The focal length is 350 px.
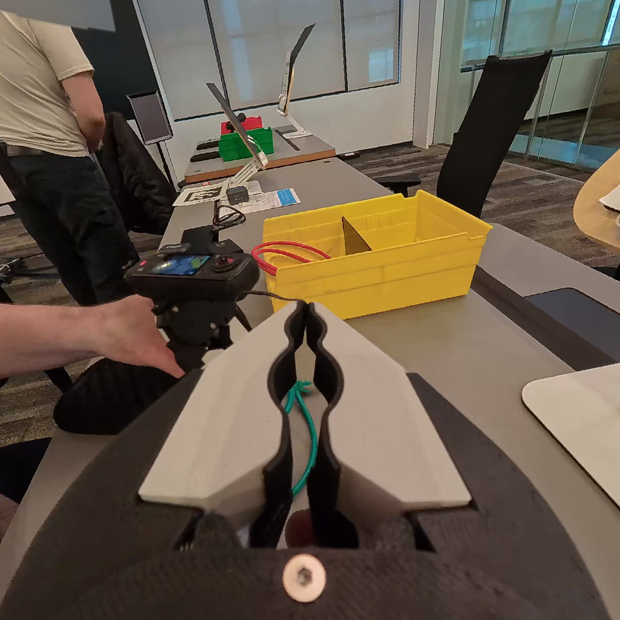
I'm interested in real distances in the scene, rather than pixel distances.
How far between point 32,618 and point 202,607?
25 millimetres

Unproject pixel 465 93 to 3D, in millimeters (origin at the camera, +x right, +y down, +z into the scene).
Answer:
(1997, -2737, 4790)

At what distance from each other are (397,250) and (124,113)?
11.906 feet

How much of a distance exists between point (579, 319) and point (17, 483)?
0.696 metres

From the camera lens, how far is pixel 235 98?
459.5 cm

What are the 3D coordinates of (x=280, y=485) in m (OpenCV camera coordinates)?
(-0.006, 0.038, 0.071)

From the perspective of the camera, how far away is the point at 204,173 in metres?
1.744

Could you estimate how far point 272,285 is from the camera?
0.554m

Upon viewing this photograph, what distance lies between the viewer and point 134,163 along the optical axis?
1822 millimetres

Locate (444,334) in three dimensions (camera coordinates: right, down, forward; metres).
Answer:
(0.172, 0.034, 0.449)

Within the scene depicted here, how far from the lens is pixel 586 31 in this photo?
488.6cm

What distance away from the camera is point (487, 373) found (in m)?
0.382

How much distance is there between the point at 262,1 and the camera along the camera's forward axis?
4.232m

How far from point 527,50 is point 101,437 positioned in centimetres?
639.5

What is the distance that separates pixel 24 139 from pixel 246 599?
1.531 m

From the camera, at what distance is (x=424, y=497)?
0.062 metres

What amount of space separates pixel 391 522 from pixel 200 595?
3.2 centimetres

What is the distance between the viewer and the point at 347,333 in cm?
11.1
